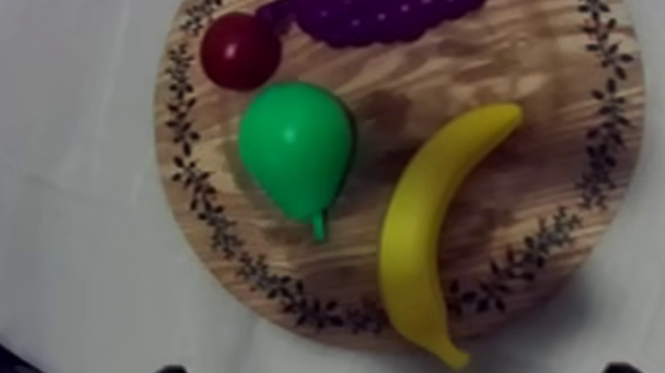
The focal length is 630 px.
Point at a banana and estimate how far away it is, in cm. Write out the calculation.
Position in the image: (464, 141)
Endpoints: (414, 343), (465, 113)
Apparent size = sqrt((465 - 414)^2 + (343 - 113)^2) = 236 px
Real size: about 12.7 cm
Depth = focal length * real size / apparent size = 630 * 12.7 / 236 = 33.9 cm
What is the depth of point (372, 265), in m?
0.368
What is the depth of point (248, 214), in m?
0.377
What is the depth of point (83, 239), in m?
0.406
